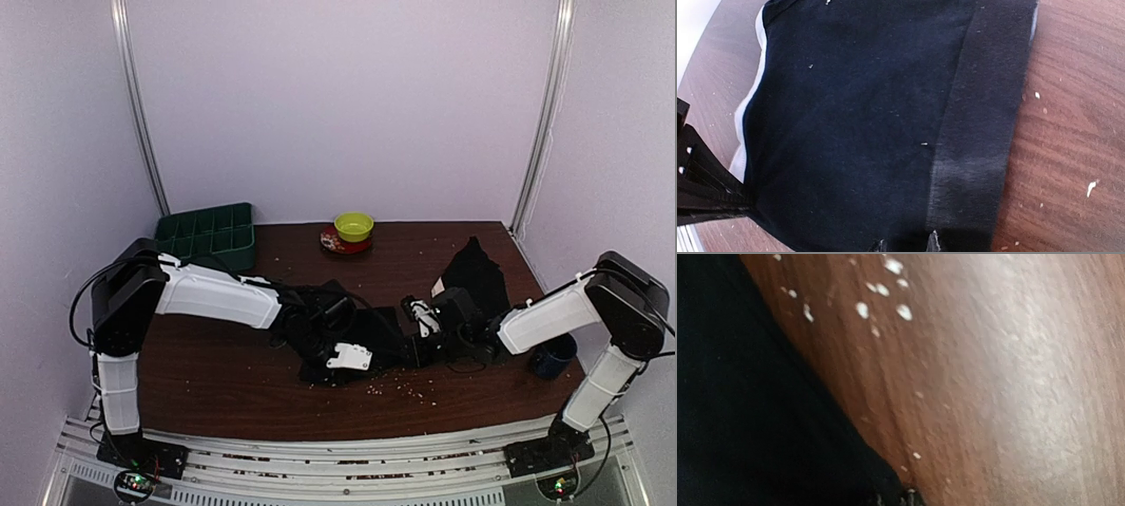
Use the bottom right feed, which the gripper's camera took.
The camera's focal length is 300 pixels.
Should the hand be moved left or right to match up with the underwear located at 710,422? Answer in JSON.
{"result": "left"}
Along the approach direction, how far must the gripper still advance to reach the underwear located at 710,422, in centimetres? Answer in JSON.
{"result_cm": 1.1}
